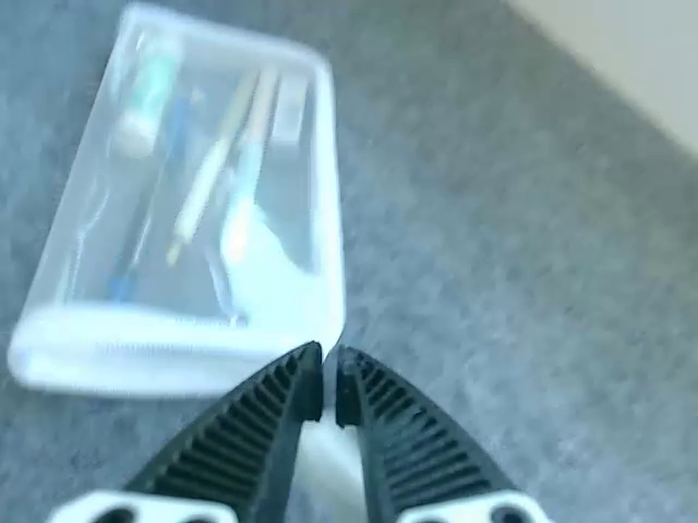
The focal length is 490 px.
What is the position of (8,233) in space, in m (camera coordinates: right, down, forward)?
(-0.163, -0.013, 0.226)

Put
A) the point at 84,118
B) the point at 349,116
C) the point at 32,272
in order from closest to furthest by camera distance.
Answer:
1. the point at 32,272
2. the point at 84,118
3. the point at 349,116

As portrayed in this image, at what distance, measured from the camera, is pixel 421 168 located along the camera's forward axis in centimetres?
31.9

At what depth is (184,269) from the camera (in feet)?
0.788

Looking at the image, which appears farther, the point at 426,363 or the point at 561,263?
the point at 561,263

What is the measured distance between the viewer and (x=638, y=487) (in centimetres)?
24.6

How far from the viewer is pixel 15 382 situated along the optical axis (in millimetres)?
197

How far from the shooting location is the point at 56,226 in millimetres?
235

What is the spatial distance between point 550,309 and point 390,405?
21.1 cm

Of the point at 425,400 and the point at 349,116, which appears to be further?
the point at 349,116

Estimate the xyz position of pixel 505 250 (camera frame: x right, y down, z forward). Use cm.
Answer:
(8.8, -0.7, 30.2)

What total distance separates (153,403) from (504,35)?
39.9 cm

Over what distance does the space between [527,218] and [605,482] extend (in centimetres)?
15.8

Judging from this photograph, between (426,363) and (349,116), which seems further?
(349,116)

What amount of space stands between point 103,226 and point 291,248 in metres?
0.092

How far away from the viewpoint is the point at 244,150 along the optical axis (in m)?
0.288

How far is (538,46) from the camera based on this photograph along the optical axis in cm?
43.6

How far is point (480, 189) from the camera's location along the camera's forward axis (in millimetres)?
323

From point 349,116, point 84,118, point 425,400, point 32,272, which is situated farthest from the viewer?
point 349,116

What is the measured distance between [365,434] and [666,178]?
38.9 centimetres

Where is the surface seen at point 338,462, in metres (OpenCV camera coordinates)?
(-0.010, 0.083, 0.204)

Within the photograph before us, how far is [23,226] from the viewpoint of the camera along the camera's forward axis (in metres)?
0.230

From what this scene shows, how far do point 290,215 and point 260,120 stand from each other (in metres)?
0.072
